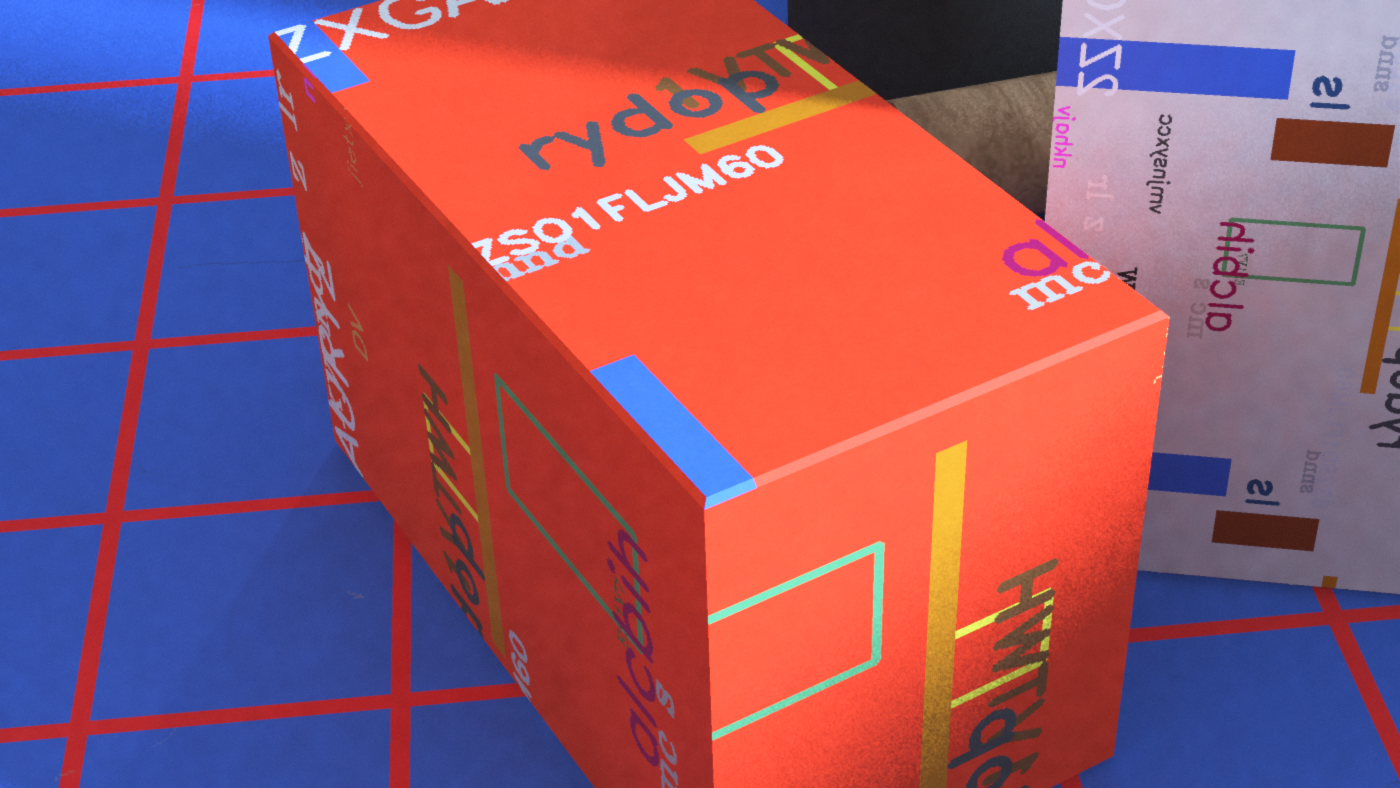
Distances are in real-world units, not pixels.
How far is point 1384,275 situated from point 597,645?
11.5cm

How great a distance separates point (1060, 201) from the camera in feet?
0.984

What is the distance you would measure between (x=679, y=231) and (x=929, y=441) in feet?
0.152

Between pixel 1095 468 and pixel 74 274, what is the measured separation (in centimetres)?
21.4

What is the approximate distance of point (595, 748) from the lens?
30.1 centimetres

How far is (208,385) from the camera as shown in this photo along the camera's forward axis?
382 millimetres

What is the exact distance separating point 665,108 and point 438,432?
0.183 feet

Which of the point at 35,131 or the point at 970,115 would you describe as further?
the point at 35,131

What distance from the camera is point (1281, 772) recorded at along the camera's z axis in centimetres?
30.7

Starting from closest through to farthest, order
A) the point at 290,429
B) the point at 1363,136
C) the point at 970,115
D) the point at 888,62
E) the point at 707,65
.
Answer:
the point at 1363,136 → the point at 707,65 → the point at 290,429 → the point at 970,115 → the point at 888,62

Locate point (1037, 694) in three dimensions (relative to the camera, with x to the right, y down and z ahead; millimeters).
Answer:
(44, 39, 291)

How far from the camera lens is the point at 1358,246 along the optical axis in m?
0.297

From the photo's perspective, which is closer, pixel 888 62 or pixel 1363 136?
pixel 1363 136

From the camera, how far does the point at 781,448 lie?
244mm

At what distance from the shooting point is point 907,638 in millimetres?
269

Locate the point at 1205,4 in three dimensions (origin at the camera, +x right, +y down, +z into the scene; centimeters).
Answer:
(6.3, -4.8, 27.9)

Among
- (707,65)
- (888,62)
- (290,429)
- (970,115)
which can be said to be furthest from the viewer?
(888,62)

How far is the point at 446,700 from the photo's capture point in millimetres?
322

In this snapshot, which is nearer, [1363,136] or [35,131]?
[1363,136]

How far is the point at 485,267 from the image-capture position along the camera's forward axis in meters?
0.274

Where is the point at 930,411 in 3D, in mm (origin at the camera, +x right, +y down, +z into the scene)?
(26, 2, 249)

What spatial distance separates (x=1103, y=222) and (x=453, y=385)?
0.090 m

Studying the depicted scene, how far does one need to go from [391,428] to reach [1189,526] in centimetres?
11.9
